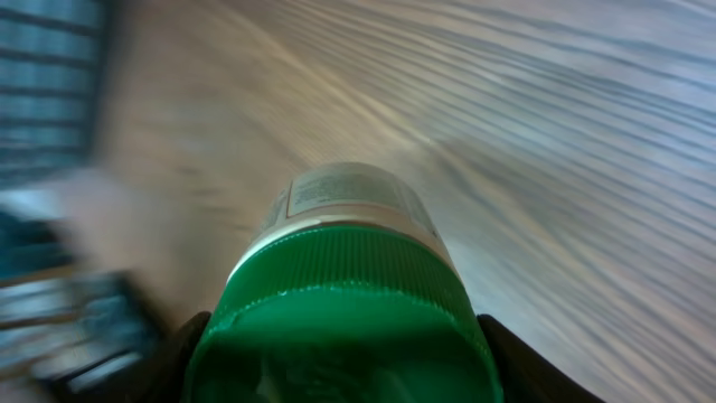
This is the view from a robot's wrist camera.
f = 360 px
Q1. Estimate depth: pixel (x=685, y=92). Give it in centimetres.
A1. Around 17.4cm.

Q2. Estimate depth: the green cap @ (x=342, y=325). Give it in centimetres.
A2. Around 6.7cm.

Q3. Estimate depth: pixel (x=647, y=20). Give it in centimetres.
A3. Around 17.7cm.

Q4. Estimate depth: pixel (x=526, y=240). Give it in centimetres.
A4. Around 22.1cm.

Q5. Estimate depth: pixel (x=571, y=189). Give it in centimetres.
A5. Around 20.5cm.

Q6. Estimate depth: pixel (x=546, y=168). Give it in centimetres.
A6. Around 20.9cm.

